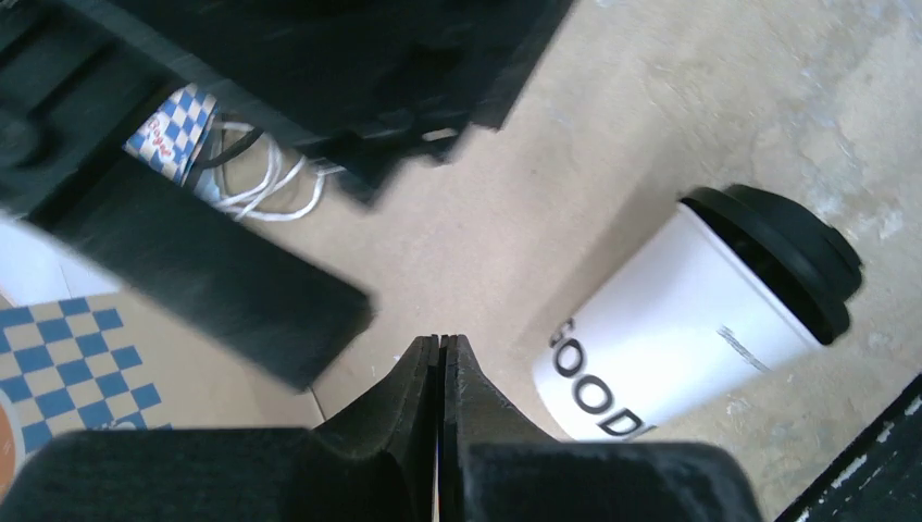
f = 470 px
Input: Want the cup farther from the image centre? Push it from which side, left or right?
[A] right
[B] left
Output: [B]
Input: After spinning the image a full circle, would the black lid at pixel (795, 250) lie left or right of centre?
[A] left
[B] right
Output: [B]
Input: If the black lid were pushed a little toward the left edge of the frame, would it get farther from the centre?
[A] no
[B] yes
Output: [A]
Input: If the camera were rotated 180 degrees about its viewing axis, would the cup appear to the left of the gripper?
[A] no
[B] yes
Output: [B]
